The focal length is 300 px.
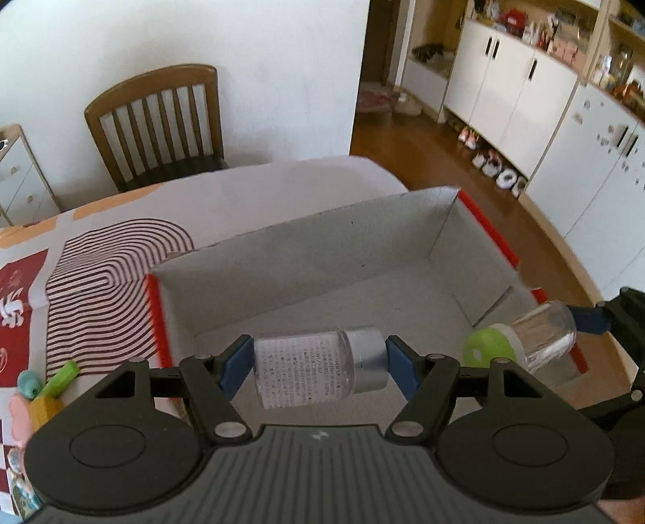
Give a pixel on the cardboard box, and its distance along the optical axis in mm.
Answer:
(363, 242), 273 mm

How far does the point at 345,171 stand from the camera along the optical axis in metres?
0.436

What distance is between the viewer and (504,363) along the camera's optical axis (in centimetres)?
8.5

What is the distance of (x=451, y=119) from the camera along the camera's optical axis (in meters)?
2.129

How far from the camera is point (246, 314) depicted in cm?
28.0

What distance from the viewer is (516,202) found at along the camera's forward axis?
166.8 cm

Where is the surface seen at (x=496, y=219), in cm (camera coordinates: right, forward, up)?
(105.2, 155.5, 29.5)

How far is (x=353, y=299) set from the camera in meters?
0.308

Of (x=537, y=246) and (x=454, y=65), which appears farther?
(x=454, y=65)

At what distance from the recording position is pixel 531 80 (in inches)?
47.23

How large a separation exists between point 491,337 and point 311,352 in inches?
4.35

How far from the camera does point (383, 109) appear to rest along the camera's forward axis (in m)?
2.257

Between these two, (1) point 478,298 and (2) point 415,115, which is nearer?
(1) point 478,298

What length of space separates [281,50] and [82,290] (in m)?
0.941

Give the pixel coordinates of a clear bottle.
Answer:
(306, 367)

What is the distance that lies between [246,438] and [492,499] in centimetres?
5.2

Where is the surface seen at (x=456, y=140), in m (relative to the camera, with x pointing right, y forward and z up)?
(1.094, 2.073, 1.018)

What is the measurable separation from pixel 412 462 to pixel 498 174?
221.2cm

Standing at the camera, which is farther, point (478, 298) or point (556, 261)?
point (556, 261)
